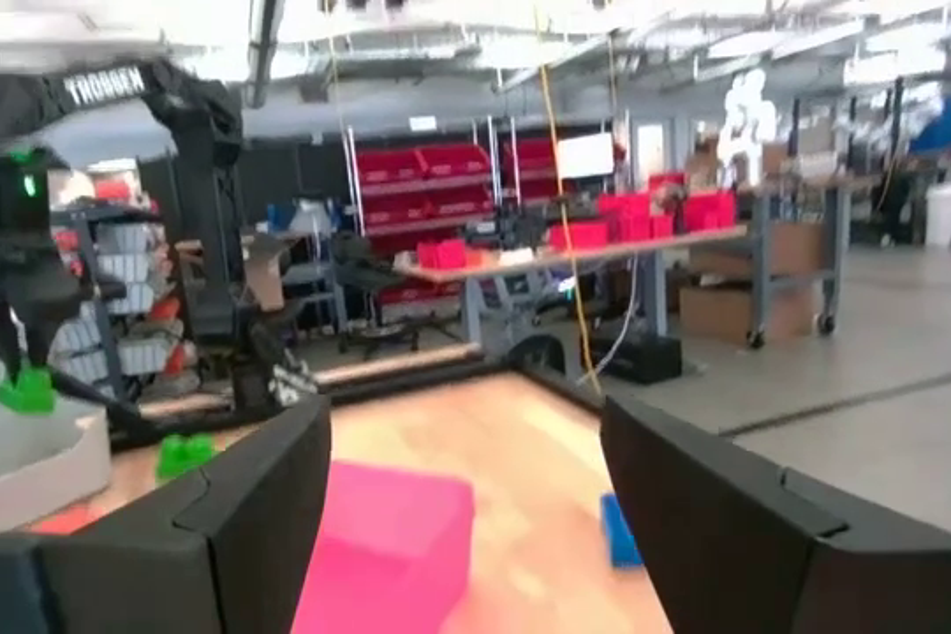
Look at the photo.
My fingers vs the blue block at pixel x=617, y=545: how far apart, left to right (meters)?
0.129 right
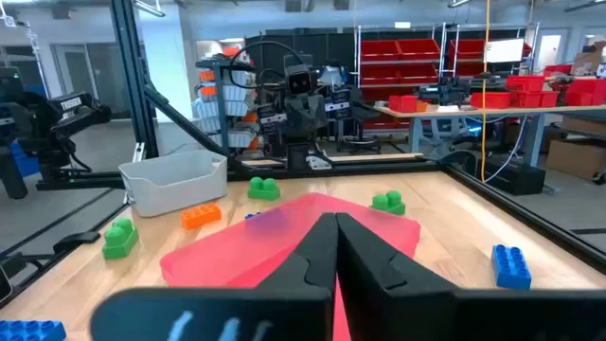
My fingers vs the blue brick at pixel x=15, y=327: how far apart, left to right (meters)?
0.288 left
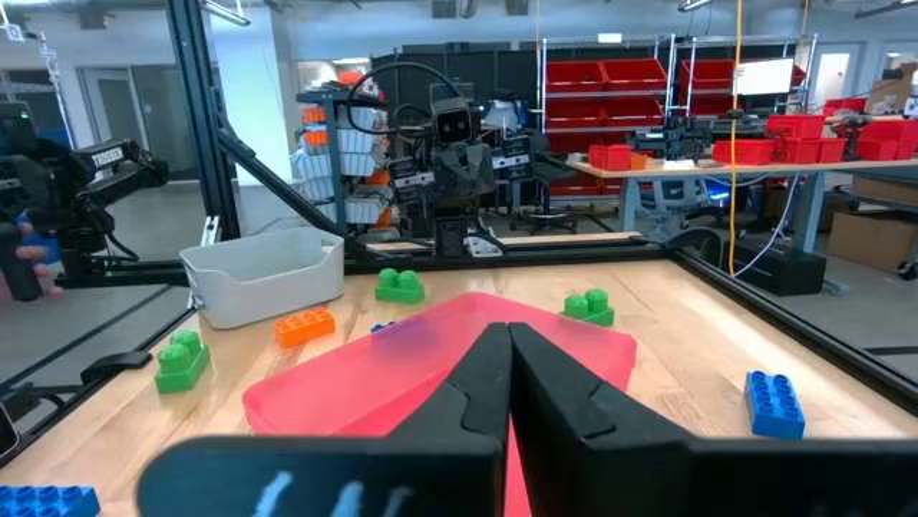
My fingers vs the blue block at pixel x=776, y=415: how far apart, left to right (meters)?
0.227 right
